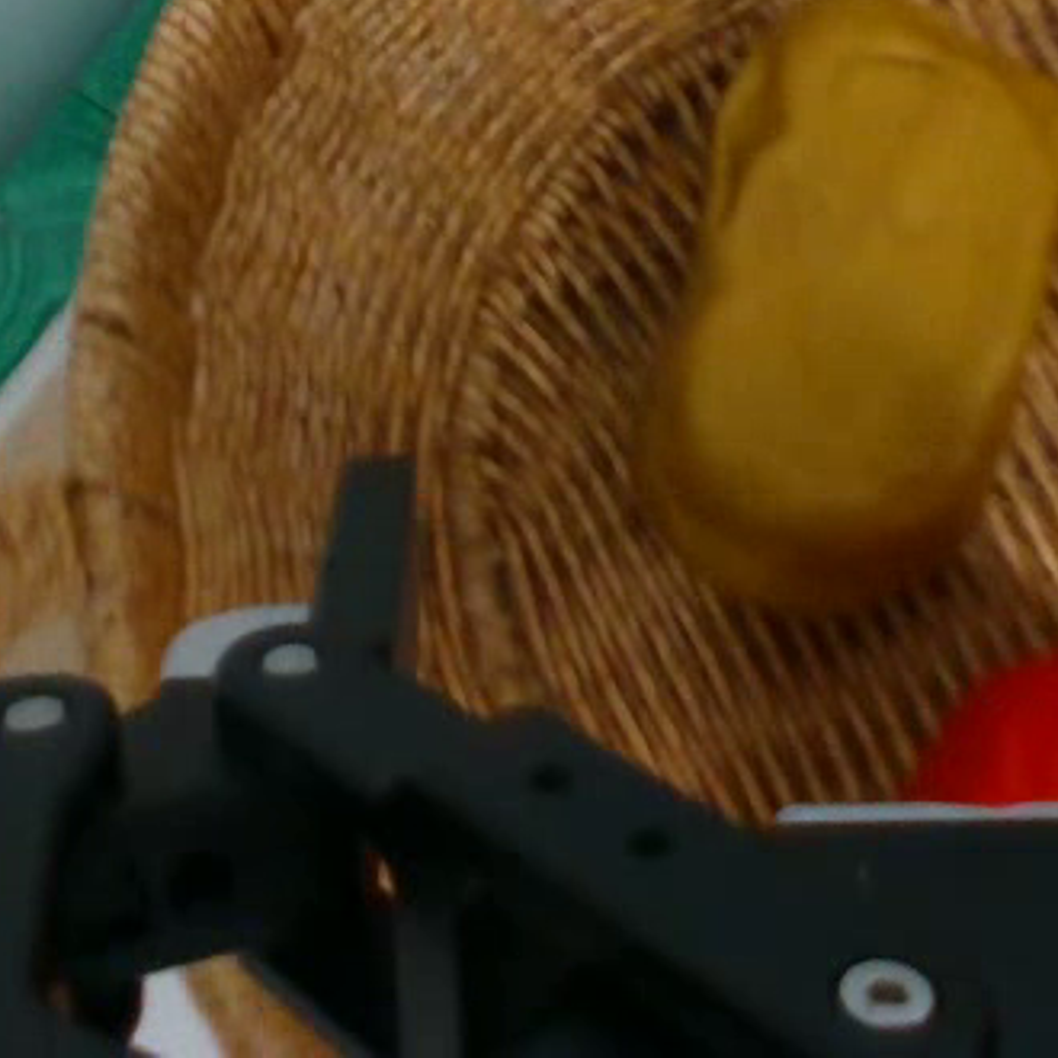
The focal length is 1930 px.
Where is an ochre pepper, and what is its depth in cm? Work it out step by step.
Pixel: (886, 200)
Opposite edges: (786, 603), (929, 10)
Size in pixels = sqrt((929 - 786)**2 + (603 - 10)**2) = 610 px
True size ~ 8.9 cm
Distance = focal length * true size / size in pixels = 1930 * 8.9 / 610 = 28.2 cm
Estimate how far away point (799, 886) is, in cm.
10.2
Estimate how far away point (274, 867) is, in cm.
13.4
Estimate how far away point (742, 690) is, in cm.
30.2
